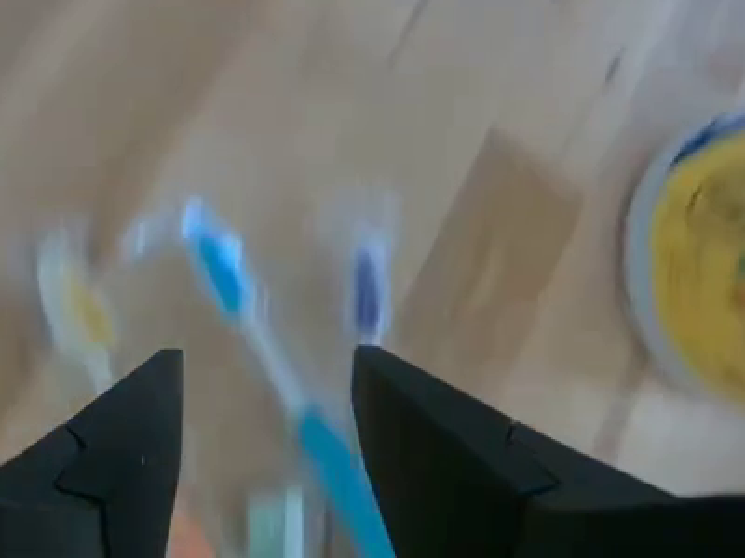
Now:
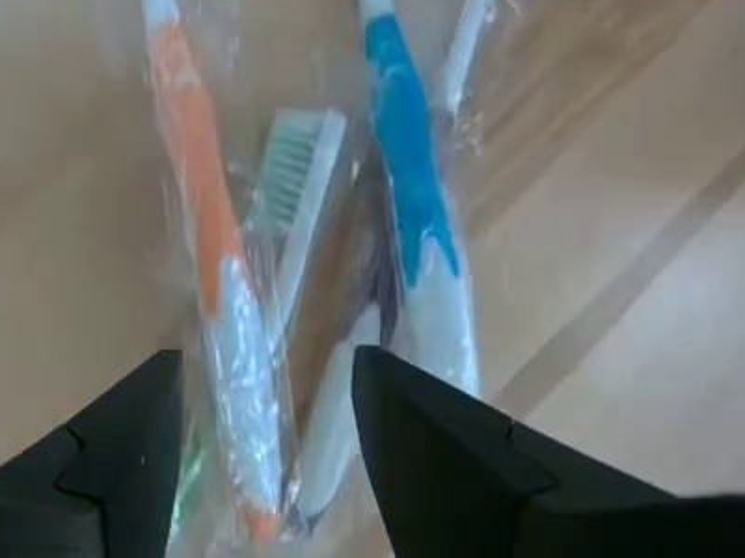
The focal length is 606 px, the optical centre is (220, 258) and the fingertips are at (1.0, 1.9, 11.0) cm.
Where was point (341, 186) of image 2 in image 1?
[314, 545]
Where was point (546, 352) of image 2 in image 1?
out of view
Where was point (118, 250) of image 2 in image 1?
out of view
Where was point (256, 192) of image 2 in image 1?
out of view
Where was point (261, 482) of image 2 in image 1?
out of view
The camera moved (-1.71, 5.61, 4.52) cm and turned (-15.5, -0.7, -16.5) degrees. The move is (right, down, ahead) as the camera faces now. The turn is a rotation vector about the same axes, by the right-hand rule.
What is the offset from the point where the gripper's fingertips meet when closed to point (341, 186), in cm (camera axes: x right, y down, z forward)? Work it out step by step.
Same point in image 1: (314, 545)
Lens distortion: small
Without the rotation = (314, 545) rotated by (15.5, 0.7, 16.5) degrees = (257, 379)
Parallax in y = 379 - 186 = 193 px
Pixels from centre = 379 - 258 = 121 px
Depth = (focal length · move down - pixels from centre · move ahead) / parallax = (606 · 5.61 - 121 · 4.52) / 193 = (3399.66 - 546.92) / 193 = 2852.74 / 193 = 14.8 cm
Right of the camera = (x - centre x) · depth / focal length = (341 - 220) · 14.8 / 606 = 3.0 cm
Down from the camera = (y - centre y) · depth / focal length = (186 - 258) · 14.8 / 606 = -1.8 cm
Offset = (right, down, depth) - fingertips = (3.0, -1.8, 14.8) - (1.0, 1.9, 11.0) = (2.0, -3.7, 3.8) cm
Between the fingers? no
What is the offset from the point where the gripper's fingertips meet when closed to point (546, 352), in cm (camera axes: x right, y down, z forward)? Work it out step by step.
Same point in image 1: out of view, so can't triangulate
Depth ≈ 17.5 cm
Right of the camera = (x - centre x) · depth / focal length = (546 - 220) · 17.5 / 606 = 9.4 cm
Down from the camera = (y - centre y) · depth / focal length = (352 - 258) · 17.5 / 606 = 2.7 cm
Offset = (right, down, depth) - fingertips = (9.4, 2.7, 17.5) - (1.0, 1.9, 11.0) = (8.4, 0.8, 6.5) cm
Between the fingers? no
